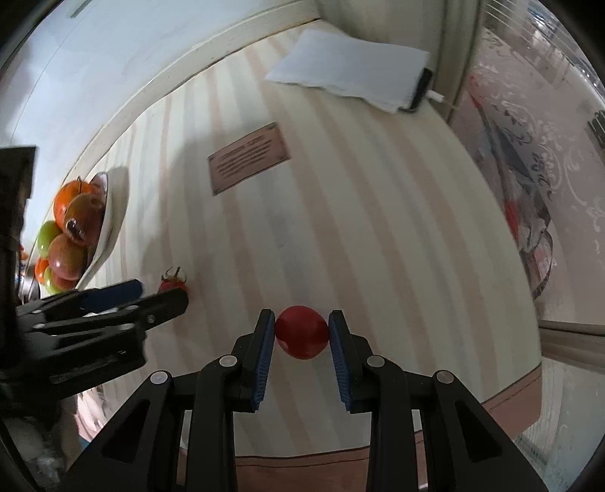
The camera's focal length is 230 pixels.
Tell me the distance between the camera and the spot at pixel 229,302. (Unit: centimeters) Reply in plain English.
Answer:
The camera is 17.7 cm from the spot at pixel 229,302.
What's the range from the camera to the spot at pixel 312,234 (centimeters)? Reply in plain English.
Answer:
It's roughly 16.7 cm from the lens.
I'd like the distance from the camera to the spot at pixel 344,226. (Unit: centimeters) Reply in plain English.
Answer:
Close to 16.2 cm.
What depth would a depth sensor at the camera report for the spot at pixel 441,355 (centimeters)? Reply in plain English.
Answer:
Its depth is about 13.0 cm.
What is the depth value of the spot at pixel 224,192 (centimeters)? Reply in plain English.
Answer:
Somewhere near 19.5 cm.
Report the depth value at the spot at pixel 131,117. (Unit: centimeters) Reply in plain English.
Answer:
Depth: 26.8 cm.
